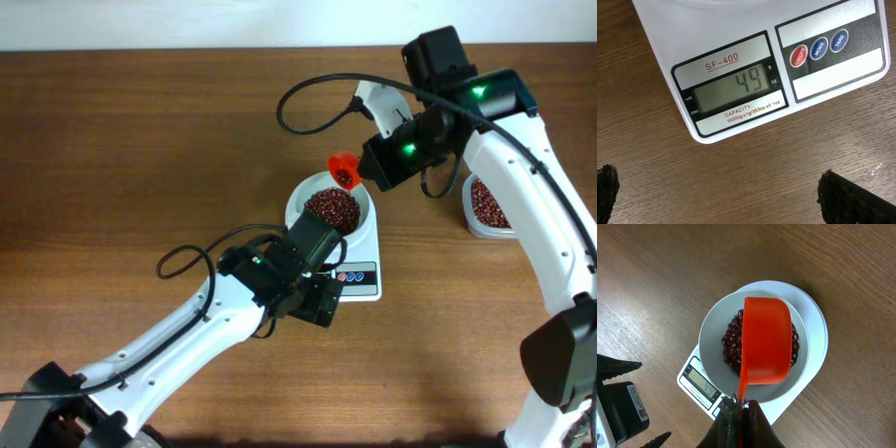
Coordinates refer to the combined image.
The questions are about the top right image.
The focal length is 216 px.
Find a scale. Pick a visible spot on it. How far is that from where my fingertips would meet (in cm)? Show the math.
Where the fingertips would meet: at (720, 182), depth ≈ 9.5 cm
Scale: at (775, 72), depth ≈ 14.9 cm
Ahead = object depth - fingertip depth = 14.9 - 9.5 = 5.4 cm
Right of the fingertips ≈ 3.8 cm
Down from the fingertips ≈ -5.7 cm
Distance = √(ahead² + right² + down²) = √(5.4² + 3.8² + (-5.7)²) = 8.7 cm
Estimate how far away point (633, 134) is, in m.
0.174
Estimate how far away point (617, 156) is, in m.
0.176
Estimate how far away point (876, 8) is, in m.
0.141
